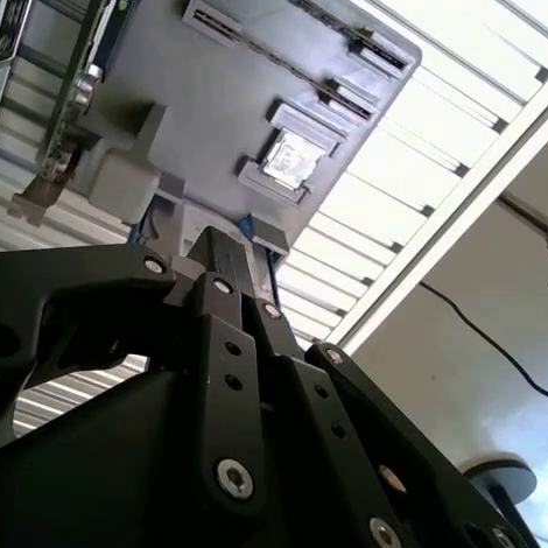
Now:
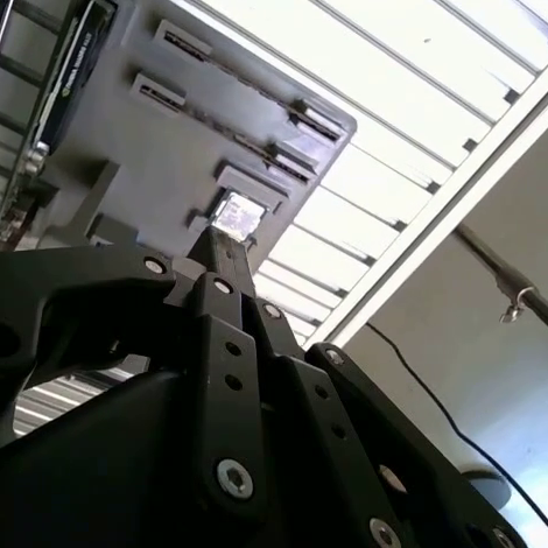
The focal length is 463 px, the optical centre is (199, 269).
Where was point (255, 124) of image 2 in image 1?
[313, 56]
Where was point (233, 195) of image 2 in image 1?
[288, 136]
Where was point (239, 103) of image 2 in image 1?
[297, 31]
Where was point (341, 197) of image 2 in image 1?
[399, 140]
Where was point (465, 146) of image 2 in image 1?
[538, 76]
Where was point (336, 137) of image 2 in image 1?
[403, 64]
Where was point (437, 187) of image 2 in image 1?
[505, 125]
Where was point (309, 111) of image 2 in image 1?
[375, 35]
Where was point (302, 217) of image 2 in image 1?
[357, 165]
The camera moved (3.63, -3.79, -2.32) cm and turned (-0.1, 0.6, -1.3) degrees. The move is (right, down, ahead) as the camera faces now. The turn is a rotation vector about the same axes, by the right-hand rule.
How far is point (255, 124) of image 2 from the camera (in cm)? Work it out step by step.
Match in image 1: (313, 56)
Lens distortion: small
Without the rotation = (313, 56) rotated by (0.1, -0.6, 1.3) degrees = (313, 58)
Parallax in y = 58 − 124 = -66 px
Pixels from centre = 58 − 269 = -211 px
Depth = (focal length × move down − pixels from centre × move ahead) ÷ parallax = (463 × (-3.79) − (-211) × (-2.32)) ÷ (-66) = (-1754.77 − 489.52) ÷ (-66) = -2244.29 ÷ (-66) = 34.0 cm
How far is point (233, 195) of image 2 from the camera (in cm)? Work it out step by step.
Match in image 1: (288, 136)
Lens distortion: small
Without the rotation = (288, 136) rotated by (0.1, -0.6, 1.3) degrees = (286, 137)
Parallax in y = 137 − 195 = -58 px
Pixels from centre = 137 − 269 = -132 px
Depth = (focal length × move down − pixels from centre × move ahead) ÷ parallax = (463 × (-3.79) − (-132) × (-2.32)) ÷ (-58) = (-1754.77 − 306.24) ÷ (-58) = -2061.01 ÷ (-58) = 35.5 cm
